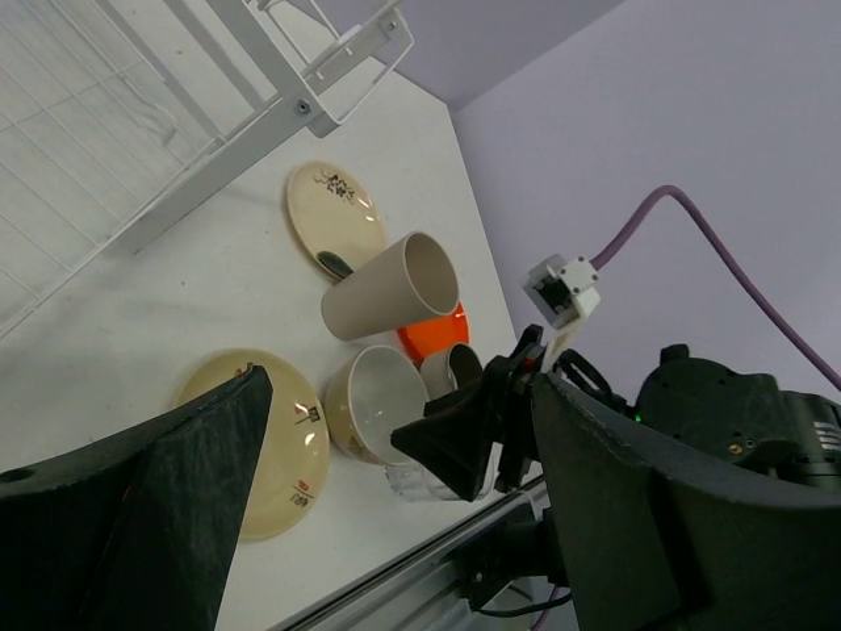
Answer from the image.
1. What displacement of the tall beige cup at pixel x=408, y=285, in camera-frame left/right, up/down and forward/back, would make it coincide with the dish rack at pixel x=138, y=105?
Left by 23.5 cm, then up by 15.6 cm, then back by 2.7 cm.
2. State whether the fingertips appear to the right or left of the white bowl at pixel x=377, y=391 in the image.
Right.
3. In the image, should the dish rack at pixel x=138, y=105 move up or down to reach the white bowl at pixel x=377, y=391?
Down.
